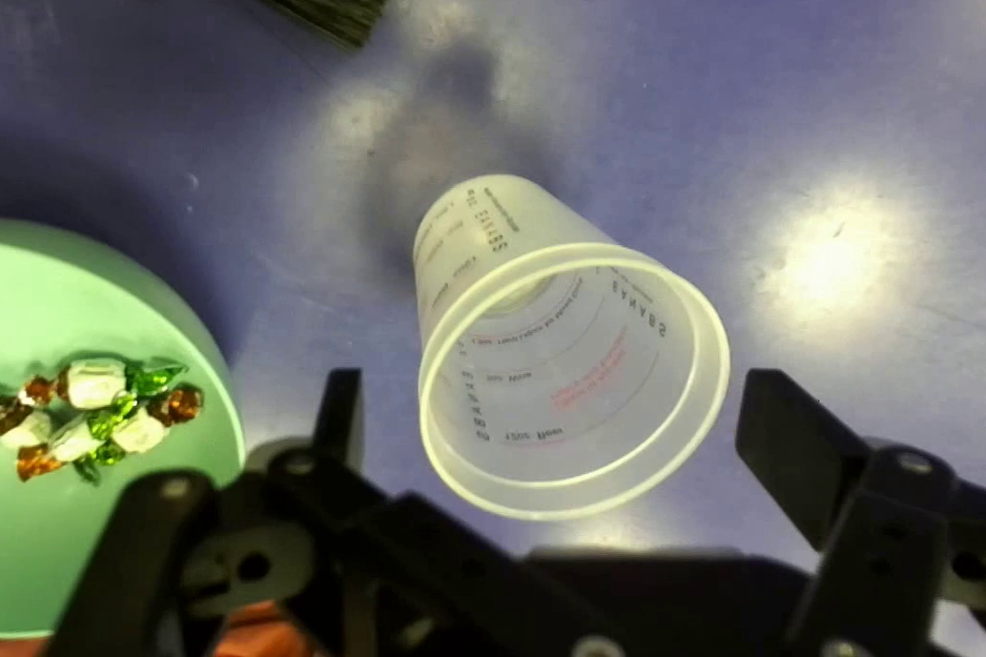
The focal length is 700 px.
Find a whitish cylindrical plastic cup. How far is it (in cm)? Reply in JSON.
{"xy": [571, 381], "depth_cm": 23.8}
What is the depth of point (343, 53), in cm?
24.9
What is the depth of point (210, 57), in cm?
24.3
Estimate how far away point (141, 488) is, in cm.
10.6
